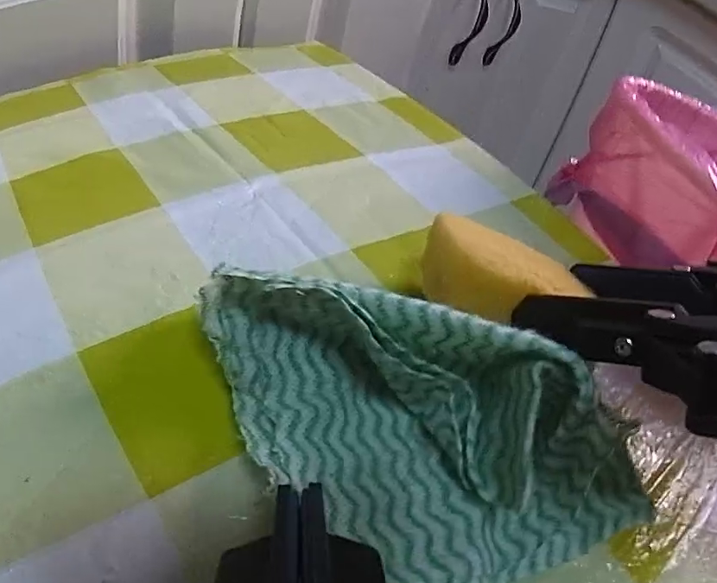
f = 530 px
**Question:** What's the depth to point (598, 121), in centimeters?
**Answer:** ~31.1 cm.

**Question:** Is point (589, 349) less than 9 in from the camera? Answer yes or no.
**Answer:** Yes.

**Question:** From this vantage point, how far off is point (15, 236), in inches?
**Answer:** ~7.1 in.

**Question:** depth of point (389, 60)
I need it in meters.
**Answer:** ~0.501 m.

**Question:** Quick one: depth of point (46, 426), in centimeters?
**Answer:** ~13.2 cm.

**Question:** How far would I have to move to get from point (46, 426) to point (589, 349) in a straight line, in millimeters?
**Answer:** ~159 mm.

